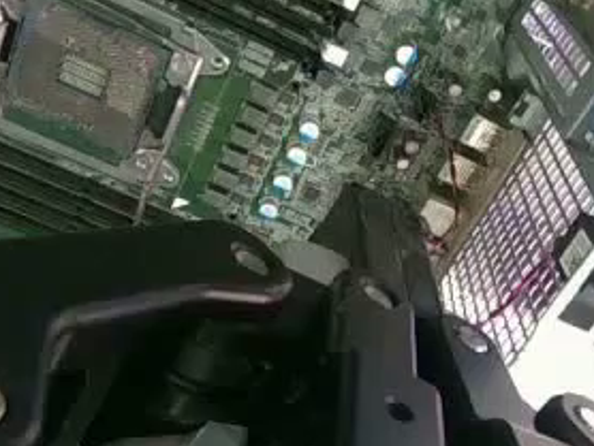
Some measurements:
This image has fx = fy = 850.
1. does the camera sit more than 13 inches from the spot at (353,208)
no
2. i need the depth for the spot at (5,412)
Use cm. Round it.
7 centimetres
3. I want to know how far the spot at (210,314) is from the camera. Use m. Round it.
0.10 metres
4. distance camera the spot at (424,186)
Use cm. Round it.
35 centimetres
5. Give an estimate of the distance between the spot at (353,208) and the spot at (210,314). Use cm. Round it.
6 centimetres
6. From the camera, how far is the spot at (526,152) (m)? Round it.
0.31 metres
